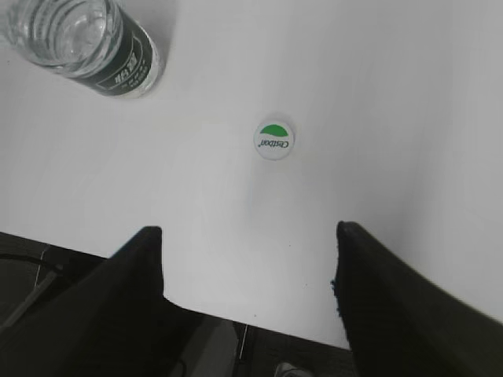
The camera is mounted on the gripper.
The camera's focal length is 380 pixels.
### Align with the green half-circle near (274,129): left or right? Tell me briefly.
To center on the green half-circle near (274,129), the arm must translate right.

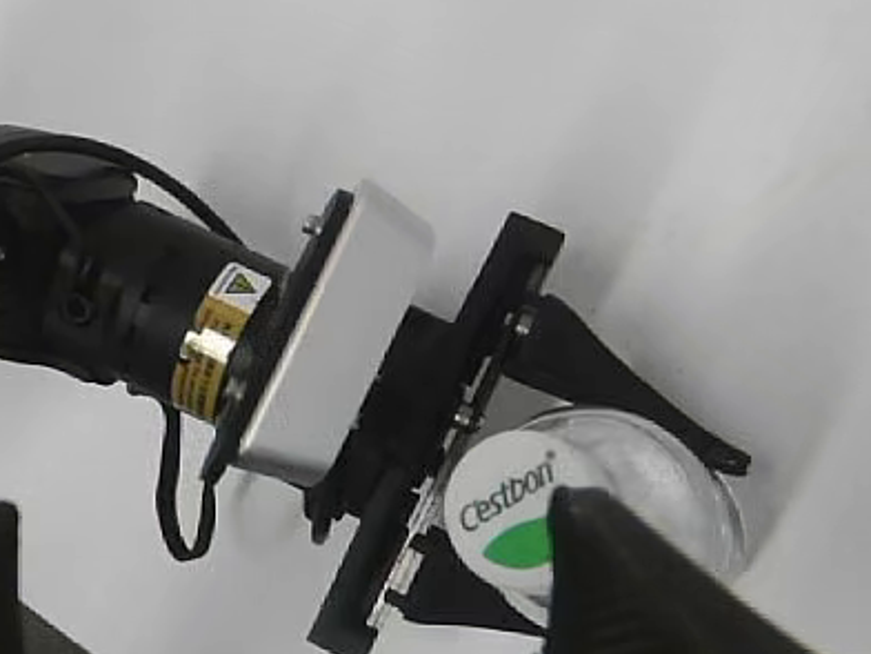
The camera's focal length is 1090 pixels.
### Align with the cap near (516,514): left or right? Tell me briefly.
To center on the cap near (516,514), the arm must translate right.

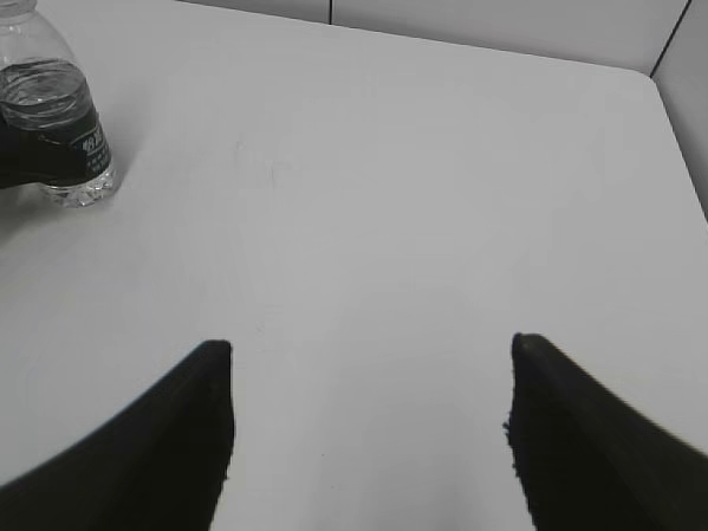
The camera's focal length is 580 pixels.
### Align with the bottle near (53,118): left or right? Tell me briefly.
To center on the bottle near (53,118), the arm must translate left.

